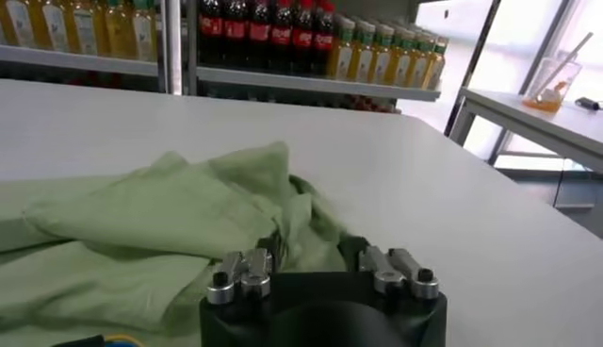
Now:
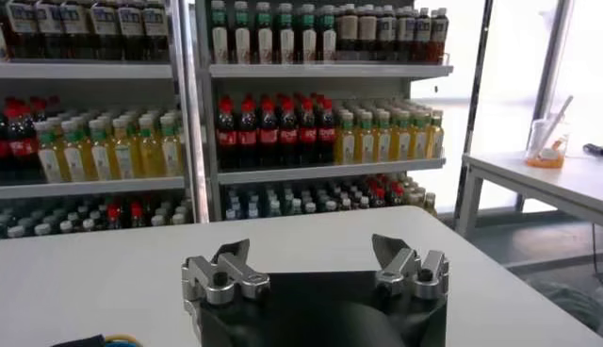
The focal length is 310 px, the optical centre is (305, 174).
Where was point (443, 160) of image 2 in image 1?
[437, 94]
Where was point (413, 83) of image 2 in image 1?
[422, 5]
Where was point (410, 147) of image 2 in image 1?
[407, 73]
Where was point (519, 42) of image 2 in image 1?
out of view
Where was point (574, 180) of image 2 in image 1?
[568, 123]
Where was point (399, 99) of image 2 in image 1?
[403, 22]
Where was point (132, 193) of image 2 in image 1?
[95, 77]
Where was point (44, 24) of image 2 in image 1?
out of view
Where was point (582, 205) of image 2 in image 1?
[573, 145]
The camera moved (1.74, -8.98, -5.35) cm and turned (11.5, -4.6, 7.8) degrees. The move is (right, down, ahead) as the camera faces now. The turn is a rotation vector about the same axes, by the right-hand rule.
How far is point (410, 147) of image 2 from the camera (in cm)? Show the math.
Match in image 1: (407, 73)
Lens distortion: small
Without the rotation = (407, 73) rotated by (-11.5, 4.6, -7.8) degrees = (419, 122)
Shift in y = 122 - 147 = -25 px
Pixels from centre = 122 - 174 = -52 px
Depth = (focal length * move down - pixels from centre * move ahead) / shift = (310 * (-8.98) - (-52) * (-5.35)) / (-25) = (-2783.8 - 278.2) / (-25) = -3062 / (-25) = 122.5 cm
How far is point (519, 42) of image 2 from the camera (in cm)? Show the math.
Match in image 1: out of view, so can't triangulate
Depth by eye: about 188.7 cm
